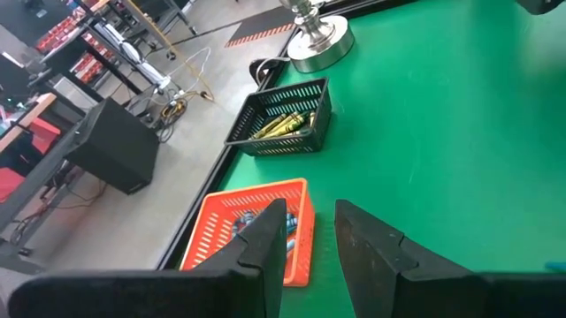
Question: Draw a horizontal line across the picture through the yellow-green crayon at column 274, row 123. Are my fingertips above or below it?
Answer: below

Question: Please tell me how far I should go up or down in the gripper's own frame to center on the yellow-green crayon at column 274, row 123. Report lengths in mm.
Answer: 48 mm down

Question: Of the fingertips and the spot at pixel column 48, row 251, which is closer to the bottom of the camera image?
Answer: the spot at pixel column 48, row 251

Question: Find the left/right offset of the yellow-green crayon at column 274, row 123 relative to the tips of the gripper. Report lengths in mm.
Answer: 30 mm left

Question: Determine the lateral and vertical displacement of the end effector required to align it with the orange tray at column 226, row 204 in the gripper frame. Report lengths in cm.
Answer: 9.0 cm left and 13.0 cm down

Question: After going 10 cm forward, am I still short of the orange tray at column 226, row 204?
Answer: yes

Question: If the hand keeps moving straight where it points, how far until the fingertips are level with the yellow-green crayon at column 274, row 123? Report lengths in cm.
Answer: about 37.6 cm

